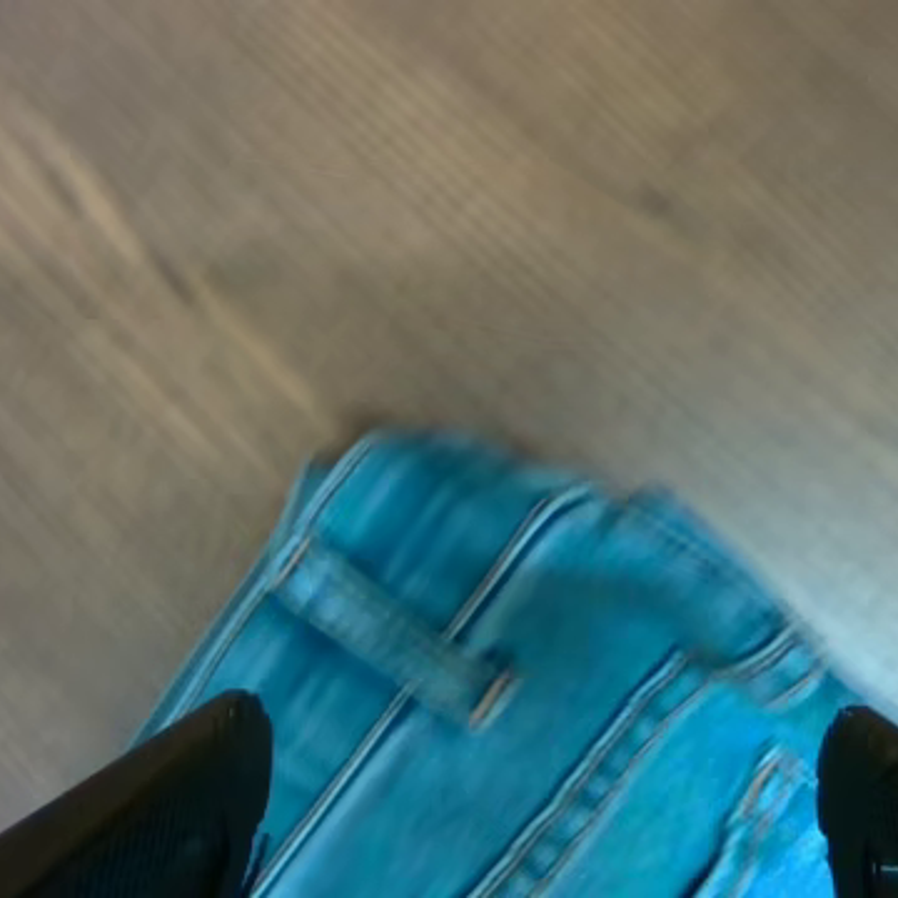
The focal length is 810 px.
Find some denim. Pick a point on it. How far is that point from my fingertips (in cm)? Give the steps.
Where the fingertips would meet: pixel (544, 737), depth ≈ 9.5 cm
Denim: pixel (545, 689), depth ≈ 23.5 cm
Forward = object depth - fingertip depth = 23.5 - 9.5 = 14.0 cm
Right of the fingertips ≈ -0.1 cm
Down from the fingertips ≈ 3.6 cm
Total distance = √(forward² + right² + down²) = √(14.0² + (-0.1)² + 3.6²) = 14.5 cm
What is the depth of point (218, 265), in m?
0.248
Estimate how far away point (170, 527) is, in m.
0.238
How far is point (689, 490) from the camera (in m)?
0.245
